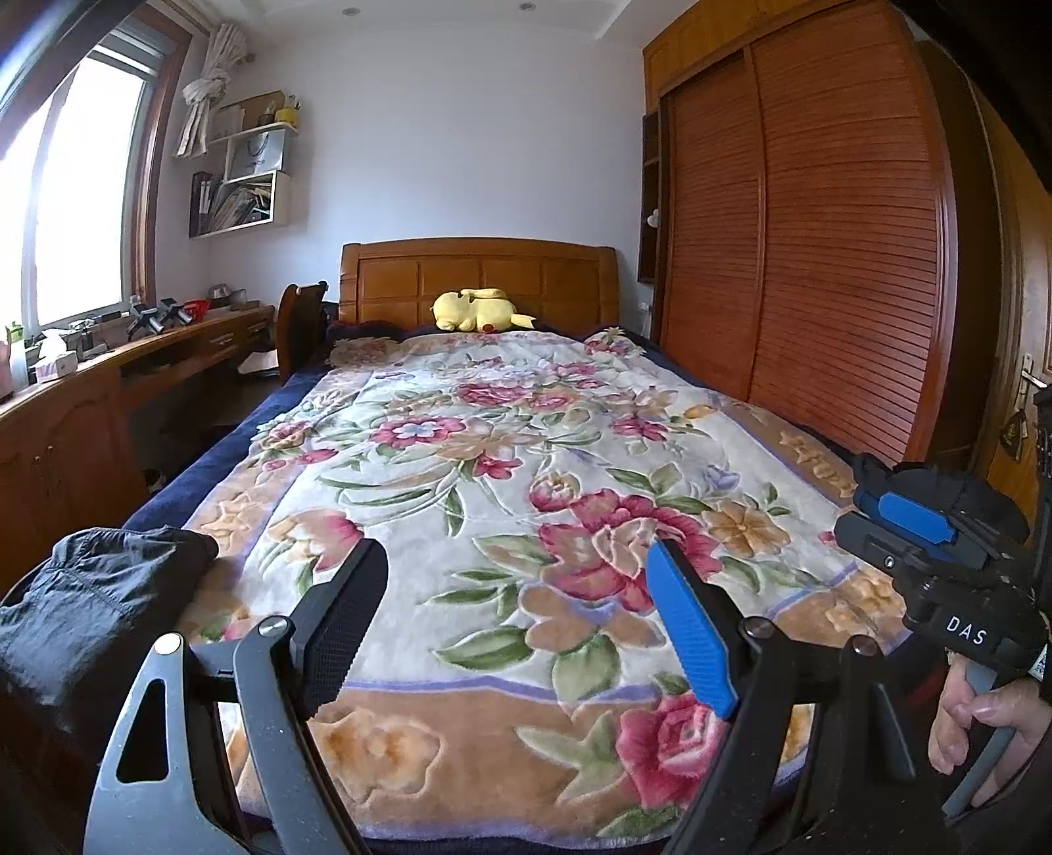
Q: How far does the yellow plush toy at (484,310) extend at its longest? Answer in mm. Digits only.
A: 380
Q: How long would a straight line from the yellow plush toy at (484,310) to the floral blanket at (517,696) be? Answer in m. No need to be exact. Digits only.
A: 1.71
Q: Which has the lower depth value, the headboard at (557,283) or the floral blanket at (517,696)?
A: floral blanket
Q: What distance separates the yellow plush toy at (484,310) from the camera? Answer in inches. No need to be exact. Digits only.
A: 71
